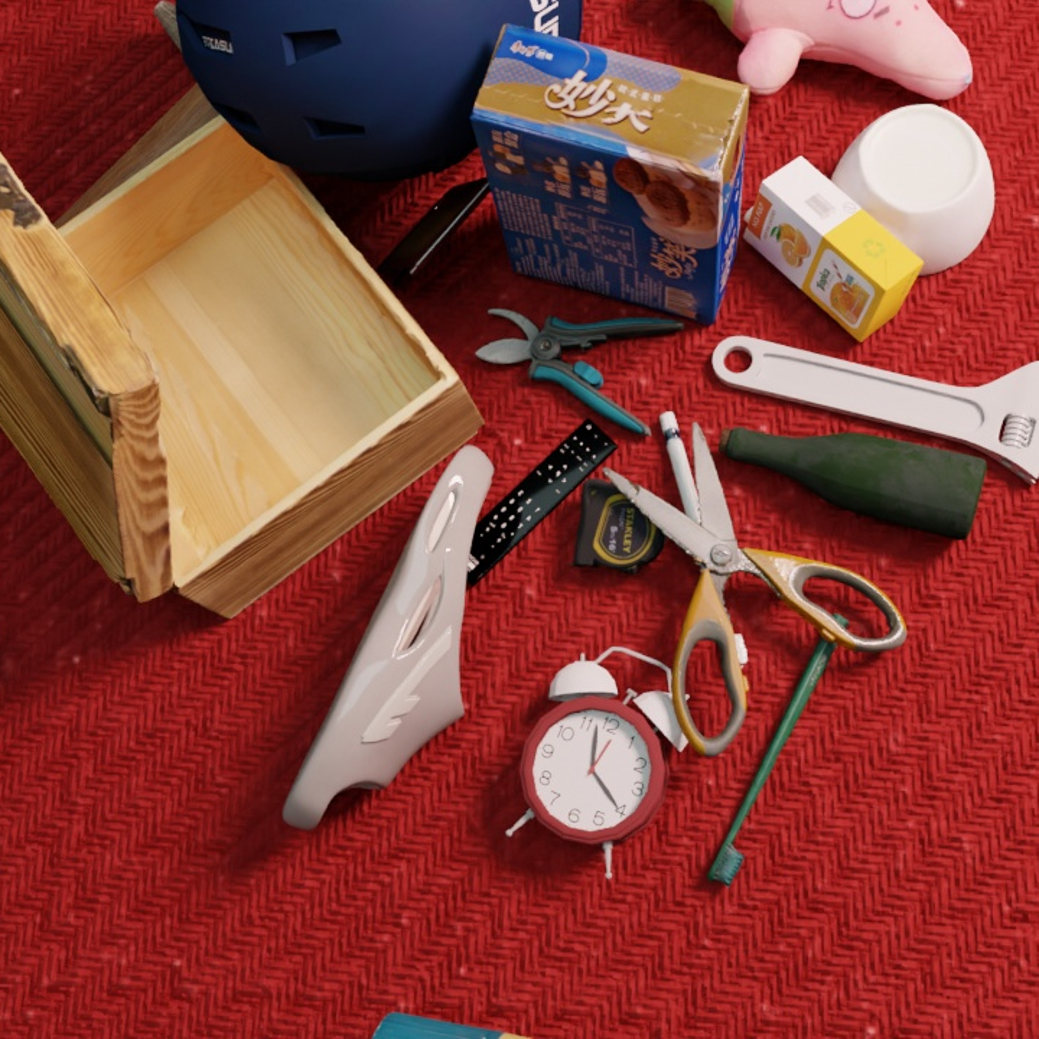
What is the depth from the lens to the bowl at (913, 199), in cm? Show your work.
Opposite edges: (869, 124), (980, 242)
True size across the line of sight: about 11.3 cm
Size in the image = sqrt((980 - 869)^2 + (242 - 124)^2) = 162 px
Focal length: about 1320 px
Depth = focal length * true size / size in the image = 1320 * 11.3 / 162 = 92.1 cm
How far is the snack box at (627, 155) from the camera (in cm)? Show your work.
Opposite edges: (472, 119), (743, 191)
True size across the line of sight: about 18.3 cm
Size in the image = sqrt((743 - 472)^2 + (191 - 119)^2) = 280 px
Depth = focal length * true size / size in the image = 1320 * 18.3 / 280 = 86.3 cm
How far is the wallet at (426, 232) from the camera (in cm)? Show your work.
Opposite edges: (483, 178), (386, 282)
True size across the line of sight: about 9.9 cm
Size in the image = sqrt((483 - 386)^2 + (282 - 178)^2) = 142 px
Depth = focal length * true size / size in the image = 1320 * 9.9 / 142 = 92.0 cm
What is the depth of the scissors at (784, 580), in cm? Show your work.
Opposite edges: (603, 471), (745, 707)
True size across the line of sight: about 17.7 cm
Size in the image = sqrt((745 - 603)^2 + (707 - 471)^2) = 275 px
Depth = focal length * true size / size in the image = 1320 * 17.7 / 275 = 85.0 cm
